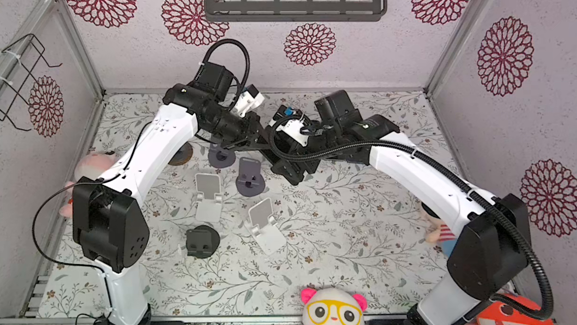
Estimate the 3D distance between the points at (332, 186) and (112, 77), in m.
0.832
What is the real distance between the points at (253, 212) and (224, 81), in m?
0.326
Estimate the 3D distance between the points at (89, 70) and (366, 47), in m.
0.929
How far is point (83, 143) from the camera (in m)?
1.160
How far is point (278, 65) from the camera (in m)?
1.217
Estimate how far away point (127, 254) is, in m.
0.495
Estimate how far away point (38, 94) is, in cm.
93.8
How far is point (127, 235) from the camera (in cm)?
47.7
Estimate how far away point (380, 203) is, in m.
0.966
